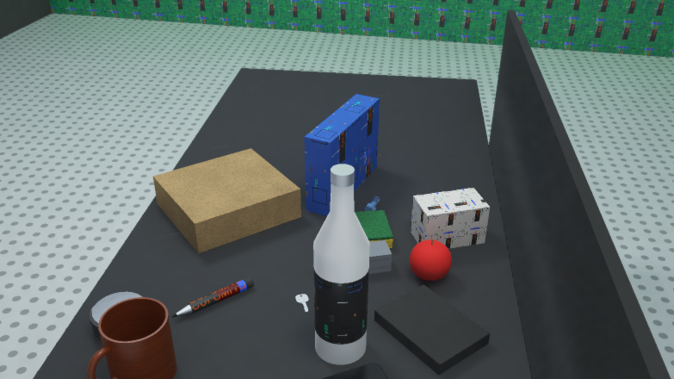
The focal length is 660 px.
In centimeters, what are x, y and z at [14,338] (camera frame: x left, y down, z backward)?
(91.9, 42.3, -189.2)

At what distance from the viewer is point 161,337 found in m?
0.875

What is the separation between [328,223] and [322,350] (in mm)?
209

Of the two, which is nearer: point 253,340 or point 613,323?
point 613,323

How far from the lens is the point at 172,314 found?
1.040 metres

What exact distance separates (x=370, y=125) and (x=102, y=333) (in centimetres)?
70.1

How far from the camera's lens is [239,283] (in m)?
1.079

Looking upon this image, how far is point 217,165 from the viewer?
1.321 metres

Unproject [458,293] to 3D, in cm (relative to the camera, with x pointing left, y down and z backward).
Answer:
(-20.1, 17.2, -108.6)

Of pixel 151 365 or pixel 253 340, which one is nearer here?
pixel 151 365

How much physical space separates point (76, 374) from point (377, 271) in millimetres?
494

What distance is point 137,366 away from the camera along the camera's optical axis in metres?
0.870

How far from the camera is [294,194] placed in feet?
4.084

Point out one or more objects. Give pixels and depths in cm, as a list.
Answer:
- box (431, 328): 98.2 cm

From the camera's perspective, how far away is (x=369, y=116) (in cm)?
134.4

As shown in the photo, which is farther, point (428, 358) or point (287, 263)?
point (287, 263)

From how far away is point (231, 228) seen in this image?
119.5cm

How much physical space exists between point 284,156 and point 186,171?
267mm
